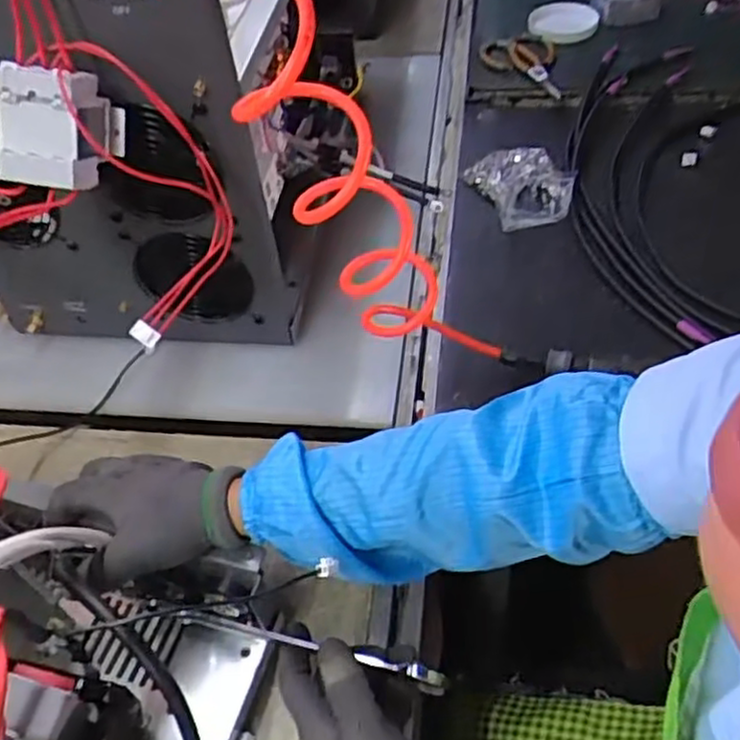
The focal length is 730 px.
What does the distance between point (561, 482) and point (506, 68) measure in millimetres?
756

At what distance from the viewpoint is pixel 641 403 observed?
0.39 m

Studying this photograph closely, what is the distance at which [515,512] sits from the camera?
1.371ft

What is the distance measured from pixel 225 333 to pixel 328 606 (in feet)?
1.01

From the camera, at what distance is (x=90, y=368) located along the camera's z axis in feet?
2.55

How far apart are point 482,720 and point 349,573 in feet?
1.02

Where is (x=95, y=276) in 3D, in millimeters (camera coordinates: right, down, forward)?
(-268, -91, 714)

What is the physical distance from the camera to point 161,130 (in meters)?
0.58

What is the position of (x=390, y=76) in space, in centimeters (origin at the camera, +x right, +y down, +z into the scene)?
(3.1, -44.2, 110.1)

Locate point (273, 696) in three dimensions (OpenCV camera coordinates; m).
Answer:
(-0.070, 0.238, 0.534)

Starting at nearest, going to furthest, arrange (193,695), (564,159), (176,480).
1. (176,480)
2. (193,695)
3. (564,159)

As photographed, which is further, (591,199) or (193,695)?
(591,199)

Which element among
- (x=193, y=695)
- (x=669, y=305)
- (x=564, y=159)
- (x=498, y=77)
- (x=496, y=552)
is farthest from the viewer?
(x=498, y=77)

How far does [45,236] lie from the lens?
0.68 meters

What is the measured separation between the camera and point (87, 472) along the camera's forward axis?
52.9 centimetres

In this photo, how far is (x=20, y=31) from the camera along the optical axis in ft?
1.66

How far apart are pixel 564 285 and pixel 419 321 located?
225 millimetres

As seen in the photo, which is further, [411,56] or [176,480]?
[411,56]

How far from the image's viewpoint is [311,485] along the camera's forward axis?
1.557 ft

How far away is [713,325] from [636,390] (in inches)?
13.21

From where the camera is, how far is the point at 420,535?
1.506ft

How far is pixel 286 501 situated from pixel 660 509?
0.23 meters
